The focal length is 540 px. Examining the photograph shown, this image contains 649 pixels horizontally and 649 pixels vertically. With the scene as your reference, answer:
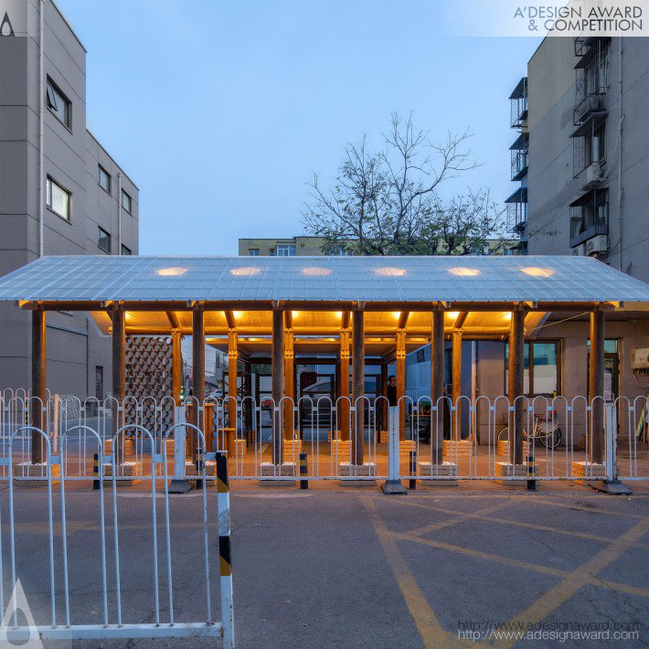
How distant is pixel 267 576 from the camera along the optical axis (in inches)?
193

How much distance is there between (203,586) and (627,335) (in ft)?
41.8

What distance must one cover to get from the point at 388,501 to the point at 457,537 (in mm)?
1908

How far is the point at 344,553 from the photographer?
556cm

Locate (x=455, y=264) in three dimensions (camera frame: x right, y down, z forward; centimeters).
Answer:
(263, -120, 1088)

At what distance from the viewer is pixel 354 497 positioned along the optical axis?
321 inches

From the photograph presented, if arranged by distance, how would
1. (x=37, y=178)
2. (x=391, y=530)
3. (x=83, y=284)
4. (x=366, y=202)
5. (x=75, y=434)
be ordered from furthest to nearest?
(x=366, y=202) > (x=37, y=178) > (x=75, y=434) > (x=83, y=284) > (x=391, y=530)

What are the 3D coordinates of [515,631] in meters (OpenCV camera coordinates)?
(1.36, 2.19, 3.88)

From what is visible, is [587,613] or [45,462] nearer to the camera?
[587,613]

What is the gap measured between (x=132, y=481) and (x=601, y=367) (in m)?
8.29

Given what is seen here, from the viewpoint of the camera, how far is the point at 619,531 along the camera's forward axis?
6422 millimetres

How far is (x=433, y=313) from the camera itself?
9.63 m

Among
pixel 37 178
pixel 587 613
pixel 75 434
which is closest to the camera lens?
pixel 587 613

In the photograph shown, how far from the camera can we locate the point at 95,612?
414 centimetres

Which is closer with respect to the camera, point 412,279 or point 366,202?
point 412,279

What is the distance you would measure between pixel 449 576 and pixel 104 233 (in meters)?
27.8

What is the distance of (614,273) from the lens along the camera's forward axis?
403 inches

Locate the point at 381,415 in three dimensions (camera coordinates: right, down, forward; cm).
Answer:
(172, 274, 1633)

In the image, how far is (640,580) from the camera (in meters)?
4.81

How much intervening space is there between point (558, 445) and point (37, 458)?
11605 mm

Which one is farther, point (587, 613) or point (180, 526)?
point (180, 526)

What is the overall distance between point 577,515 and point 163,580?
5.38 meters

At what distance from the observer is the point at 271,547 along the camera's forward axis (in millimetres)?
5770
